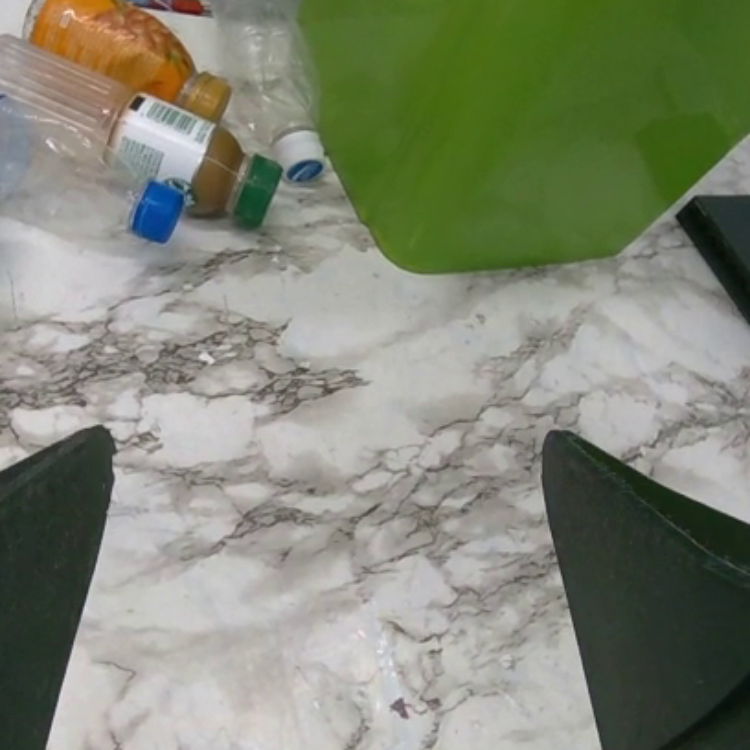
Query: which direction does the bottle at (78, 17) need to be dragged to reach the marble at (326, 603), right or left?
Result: Right.
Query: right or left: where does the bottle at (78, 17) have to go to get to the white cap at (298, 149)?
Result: Right.
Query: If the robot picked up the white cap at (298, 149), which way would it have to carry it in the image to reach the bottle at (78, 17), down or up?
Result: Up.
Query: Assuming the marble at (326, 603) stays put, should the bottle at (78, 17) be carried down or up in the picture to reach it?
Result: Down.
